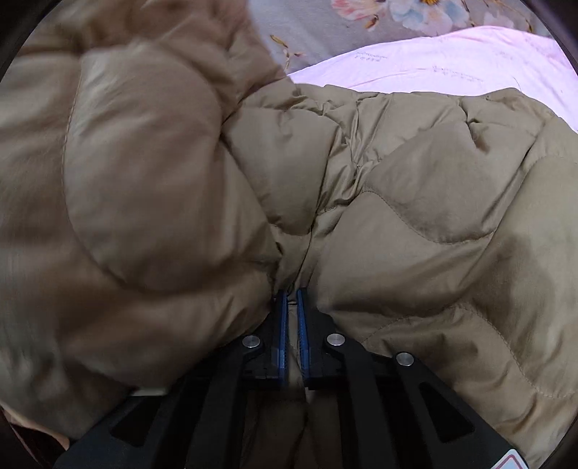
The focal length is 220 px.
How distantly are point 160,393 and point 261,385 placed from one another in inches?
1.24

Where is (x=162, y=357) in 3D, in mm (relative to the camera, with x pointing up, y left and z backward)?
(-32, 35, -48)

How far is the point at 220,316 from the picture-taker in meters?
0.07

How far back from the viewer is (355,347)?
0.216ft

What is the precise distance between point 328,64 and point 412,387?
2.174ft

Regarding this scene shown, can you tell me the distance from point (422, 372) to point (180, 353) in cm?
7.3

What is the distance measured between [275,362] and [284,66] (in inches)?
31.22

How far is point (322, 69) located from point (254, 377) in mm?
646

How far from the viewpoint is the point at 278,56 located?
0.53 metres

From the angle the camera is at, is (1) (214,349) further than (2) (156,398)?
Yes

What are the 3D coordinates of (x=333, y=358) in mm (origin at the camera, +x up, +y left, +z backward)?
(-39, -14, -65)

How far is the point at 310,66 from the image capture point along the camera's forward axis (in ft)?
1.68

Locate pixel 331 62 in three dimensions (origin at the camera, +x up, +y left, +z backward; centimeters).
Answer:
(47.6, -10.9, -44.3)

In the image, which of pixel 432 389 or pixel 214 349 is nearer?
pixel 432 389

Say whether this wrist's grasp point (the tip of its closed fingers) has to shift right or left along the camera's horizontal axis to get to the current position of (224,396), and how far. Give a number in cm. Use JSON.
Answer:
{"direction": "left", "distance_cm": 1.8}

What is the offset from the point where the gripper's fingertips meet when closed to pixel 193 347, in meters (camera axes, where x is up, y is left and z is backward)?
(0.005, 0.030, 0.073)

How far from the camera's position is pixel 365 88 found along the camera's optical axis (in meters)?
0.31

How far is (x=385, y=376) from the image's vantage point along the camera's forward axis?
5.6cm

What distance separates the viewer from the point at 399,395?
48 mm

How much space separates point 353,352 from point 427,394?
3.0cm

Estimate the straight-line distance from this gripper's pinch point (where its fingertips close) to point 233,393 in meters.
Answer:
0.08

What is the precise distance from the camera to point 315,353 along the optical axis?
6.8 cm

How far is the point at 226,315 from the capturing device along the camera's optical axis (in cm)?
6.8
